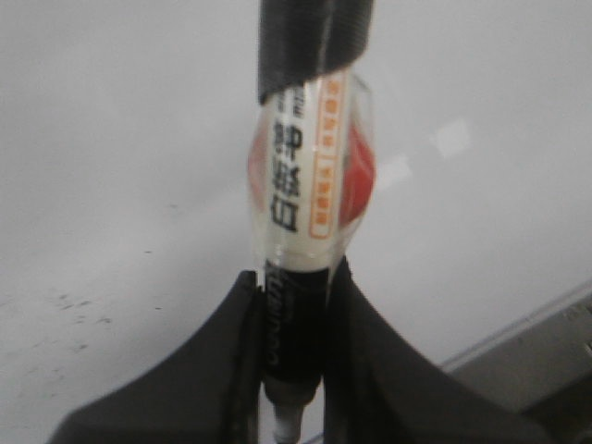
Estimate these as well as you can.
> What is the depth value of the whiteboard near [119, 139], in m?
0.21 m
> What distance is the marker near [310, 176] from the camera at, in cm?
9 cm
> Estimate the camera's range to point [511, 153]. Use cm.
27 cm
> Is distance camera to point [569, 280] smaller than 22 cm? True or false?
false
